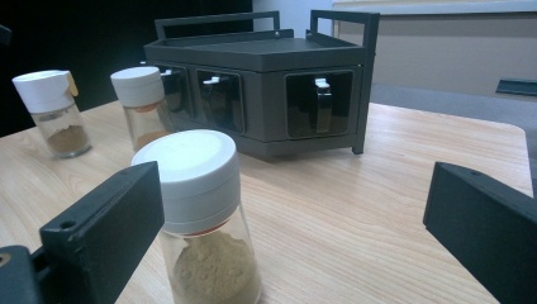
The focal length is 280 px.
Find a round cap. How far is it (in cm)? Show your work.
Pixel: (137, 81)
Opposite edges: (115, 92), (161, 80)
Apparent span = √((161 - 115)² + (92 - 80)²) = 48 px
Real span ≈ 5.6 cm
Depth = focal length · real span / apparent span = 280 · 5.6 / 48 = 32.7 cm
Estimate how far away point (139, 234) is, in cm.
7.7
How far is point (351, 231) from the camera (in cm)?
27.4
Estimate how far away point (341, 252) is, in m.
0.251
